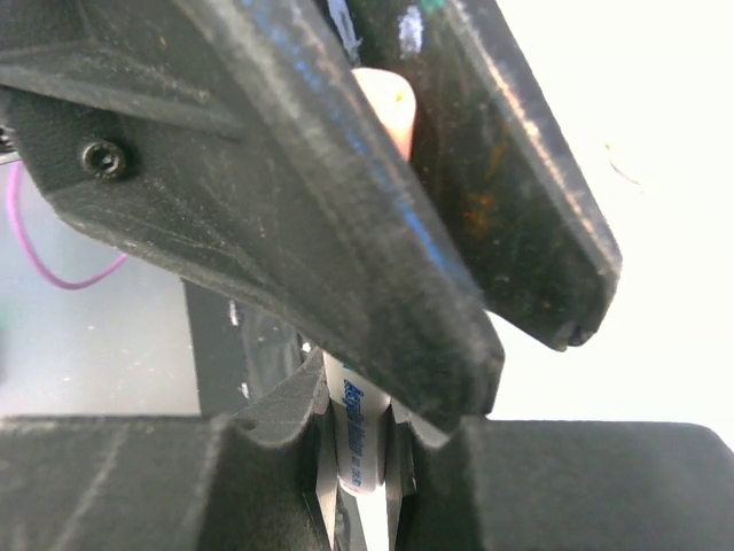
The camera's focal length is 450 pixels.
Q: What's the depth to the point at column 442, row 147 in m?
A: 0.059 m
Q: Guess how far the point at column 366, row 480 is from the lens. Measure in m.
A: 0.109 m
Q: What's the depth of the point at column 53, row 264 in this frame in m?
A: 0.572 m
Q: What's the depth to the point at column 528, row 309 in m?
A: 0.061 m
Q: Next: the point at column 398, row 532 or the point at column 296, row 70, which is closer to the camera?
A: The point at column 296, row 70
Q: What is the true 3D distance from the point at column 442, row 147 to the point at column 528, row 309 in m?
A: 0.025 m
Q: How far is the point at column 328, row 481 from where the picture was taken in m?
A: 0.089 m
Q: In the actual world, the point at column 398, row 532 is how far from the point at column 296, row 70 in m?
A: 0.070 m
